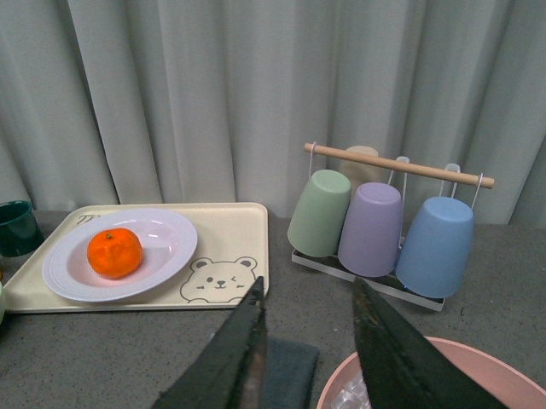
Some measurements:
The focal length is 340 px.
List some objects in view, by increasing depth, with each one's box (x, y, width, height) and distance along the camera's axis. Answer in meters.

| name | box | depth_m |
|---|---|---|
| pink bowl | [317, 337, 229, 72] | 0.274 |
| dark gray cloth | [259, 337, 60, 72] | 0.366 |
| blue cup | [396, 197, 77, 101] | 0.381 |
| purple cup | [338, 182, 65, 95] | 0.416 |
| green cup | [288, 170, 63, 87] | 0.452 |
| orange fruit | [87, 228, 56, 51] | 0.479 |
| cup drying rack | [292, 142, 203, 170] | 0.482 |
| beige cup | [339, 146, 43, 51] | 0.519 |
| green cup | [0, 200, 44, 57] | 0.561 |
| cream bear tray | [4, 203, 265, 111] | 0.567 |
| white plate | [43, 208, 154, 94] | 0.586 |

